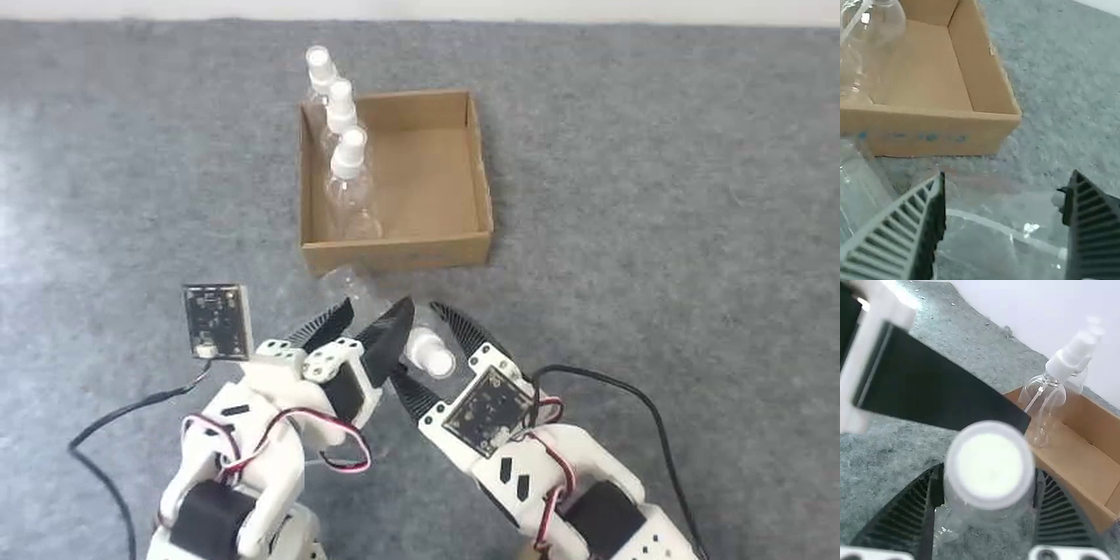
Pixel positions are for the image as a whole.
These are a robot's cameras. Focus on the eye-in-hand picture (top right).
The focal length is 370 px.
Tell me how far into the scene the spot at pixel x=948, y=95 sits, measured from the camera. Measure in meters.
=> It's roughly 0.395 meters from the lens.
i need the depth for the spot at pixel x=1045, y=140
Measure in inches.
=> Roughly 16.9 inches.
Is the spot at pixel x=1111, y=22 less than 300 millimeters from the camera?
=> nope
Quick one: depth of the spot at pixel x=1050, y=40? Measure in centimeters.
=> Close to 55.2 centimeters.
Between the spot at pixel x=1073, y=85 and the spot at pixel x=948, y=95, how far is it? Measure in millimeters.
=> Roughly 207 millimeters in a straight line.
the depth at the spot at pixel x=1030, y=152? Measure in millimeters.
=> Somewhere near 408 millimeters.
